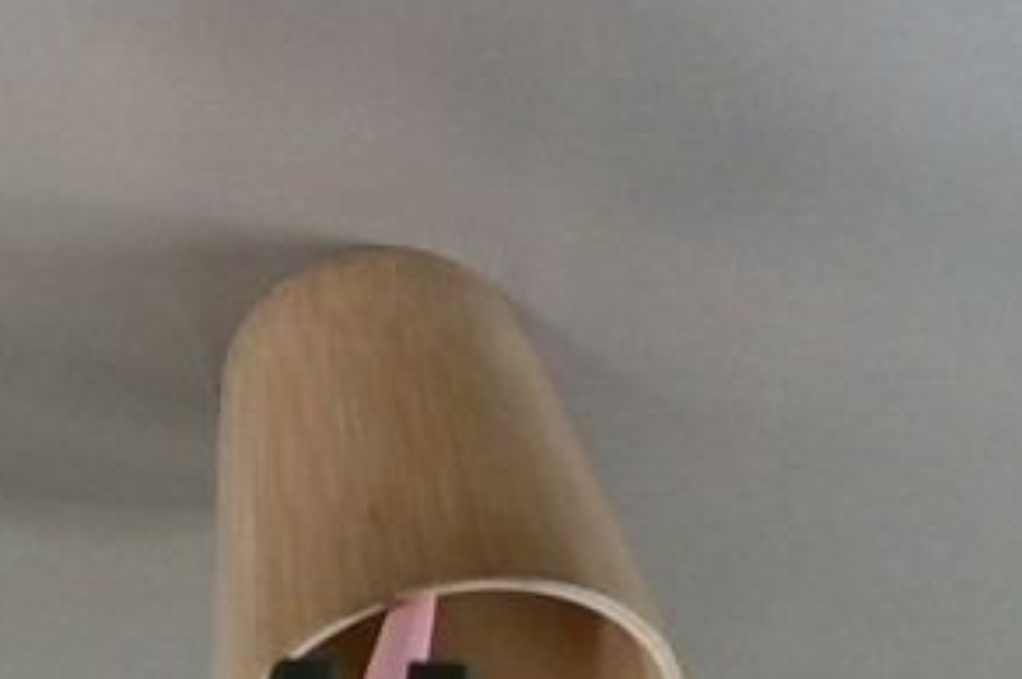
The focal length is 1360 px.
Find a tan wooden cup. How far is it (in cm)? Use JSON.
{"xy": [400, 456], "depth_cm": 24.4}
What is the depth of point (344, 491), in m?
0.240
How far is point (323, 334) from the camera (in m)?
0.296
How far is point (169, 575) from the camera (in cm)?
35.8
